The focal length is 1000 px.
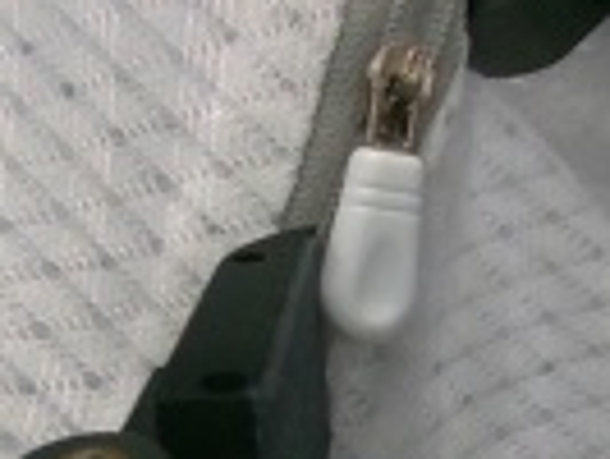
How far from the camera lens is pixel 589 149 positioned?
0.475 feet

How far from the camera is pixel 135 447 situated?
78 millimetres

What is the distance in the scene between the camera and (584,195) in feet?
0.473

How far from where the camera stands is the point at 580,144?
0.145 meters

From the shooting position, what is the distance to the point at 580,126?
0.145 m

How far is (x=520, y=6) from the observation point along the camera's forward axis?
5.16 inches
